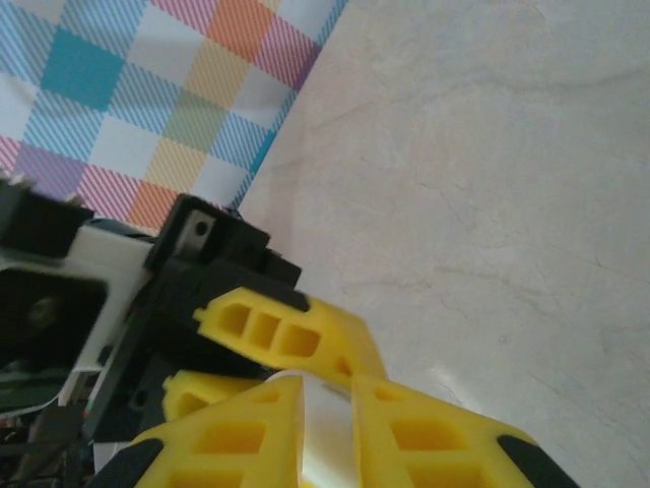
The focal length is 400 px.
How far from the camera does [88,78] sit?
576 millimetres

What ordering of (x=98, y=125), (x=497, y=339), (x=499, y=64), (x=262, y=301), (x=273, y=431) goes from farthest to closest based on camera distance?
1. (x=98, y=125)
2. (x=499, y=64)
3. (x=497, y=339)
4. (x=262, y=301)
5. (x=273, y=431)

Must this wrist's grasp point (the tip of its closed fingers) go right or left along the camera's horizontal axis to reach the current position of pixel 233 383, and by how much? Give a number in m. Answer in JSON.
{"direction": "left", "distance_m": 0.031}

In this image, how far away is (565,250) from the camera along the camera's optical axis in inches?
12.48

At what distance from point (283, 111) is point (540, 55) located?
0.472m

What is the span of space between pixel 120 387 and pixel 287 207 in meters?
0.500

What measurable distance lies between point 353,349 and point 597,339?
10.20 inches

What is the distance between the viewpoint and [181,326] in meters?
0.146

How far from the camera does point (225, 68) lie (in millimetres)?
657

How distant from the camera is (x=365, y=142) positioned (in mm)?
525

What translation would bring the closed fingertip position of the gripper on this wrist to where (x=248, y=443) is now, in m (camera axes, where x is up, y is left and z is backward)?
(-0.001, 0.015, 0.021)

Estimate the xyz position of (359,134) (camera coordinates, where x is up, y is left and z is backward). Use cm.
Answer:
(14.9, -5.2, -53.7)

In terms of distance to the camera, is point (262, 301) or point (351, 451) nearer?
point (351, 451)

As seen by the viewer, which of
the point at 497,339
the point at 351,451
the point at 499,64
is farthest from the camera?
the point at 499,64

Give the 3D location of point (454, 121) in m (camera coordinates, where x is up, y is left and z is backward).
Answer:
(0.132, -0.144, -0.425)

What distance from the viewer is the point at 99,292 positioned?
0.394ft

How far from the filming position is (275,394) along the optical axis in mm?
80

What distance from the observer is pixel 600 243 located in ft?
0.983

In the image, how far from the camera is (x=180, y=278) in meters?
0.140

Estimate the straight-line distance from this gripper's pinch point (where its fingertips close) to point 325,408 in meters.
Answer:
0.013

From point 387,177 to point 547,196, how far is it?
0.615ft

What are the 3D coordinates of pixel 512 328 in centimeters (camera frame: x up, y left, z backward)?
(-7.0, -16.2, -33.4)

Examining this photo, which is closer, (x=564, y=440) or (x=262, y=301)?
(x=262, y=301)

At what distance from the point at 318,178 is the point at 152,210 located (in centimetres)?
33.8

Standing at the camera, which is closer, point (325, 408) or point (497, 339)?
point (325, 408)

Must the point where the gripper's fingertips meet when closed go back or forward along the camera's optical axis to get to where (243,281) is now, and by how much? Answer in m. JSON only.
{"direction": "forward", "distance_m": 0.040}

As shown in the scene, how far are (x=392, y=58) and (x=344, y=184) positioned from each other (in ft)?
0.575
